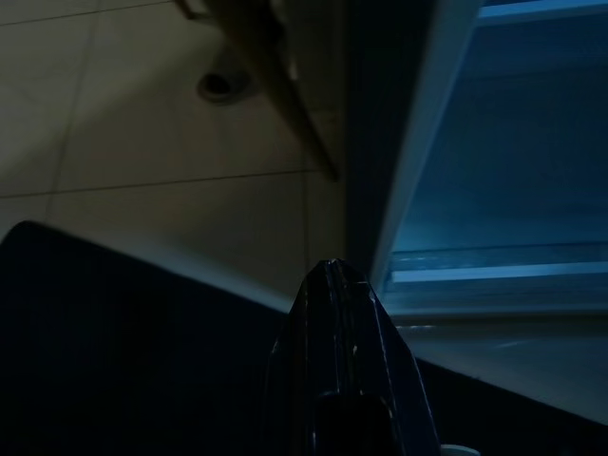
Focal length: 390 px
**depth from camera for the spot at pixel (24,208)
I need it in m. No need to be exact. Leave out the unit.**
0.86

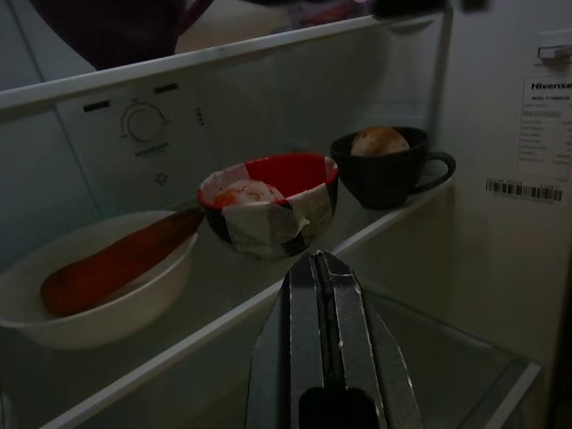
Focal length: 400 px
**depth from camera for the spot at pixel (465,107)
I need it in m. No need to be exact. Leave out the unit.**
0.40

